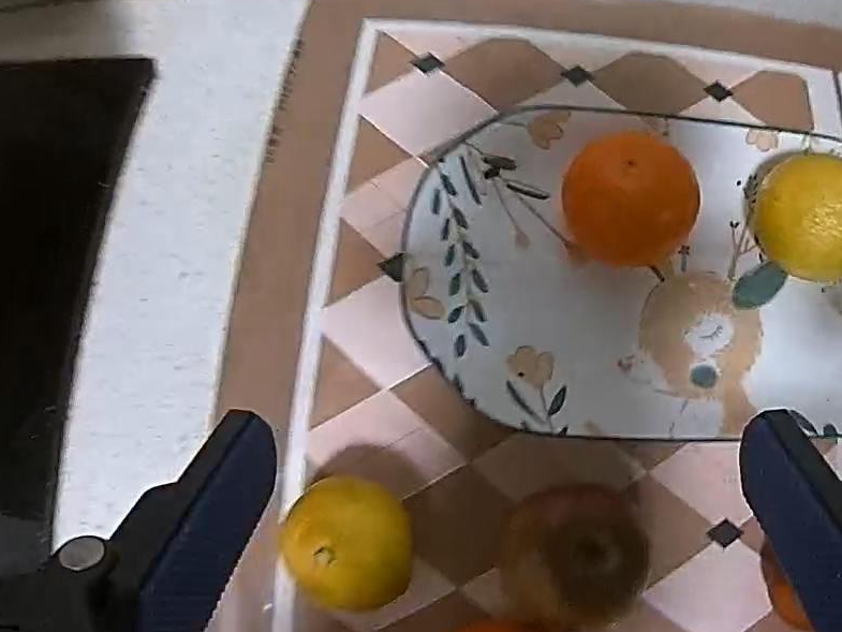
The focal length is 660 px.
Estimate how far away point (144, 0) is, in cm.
37.3
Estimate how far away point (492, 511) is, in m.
0.277
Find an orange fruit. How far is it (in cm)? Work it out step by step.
Position in the image: (630, 197)
Edges: (560, 198), (700, 198)
Size in pixels = 700 - 560 = 140 px
Real size: about 6.2 cm
Depth = focal length * real size / size in pixels = 660 * 6.2 / 140 = 29.2 cm
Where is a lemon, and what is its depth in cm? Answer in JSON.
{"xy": [814, 216], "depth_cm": 26.6}
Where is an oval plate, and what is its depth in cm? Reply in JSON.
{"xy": [469, 353], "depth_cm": 28.5}
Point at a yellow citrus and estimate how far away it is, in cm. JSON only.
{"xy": [348, 541], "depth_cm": 22.2}
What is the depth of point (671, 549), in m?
0.272
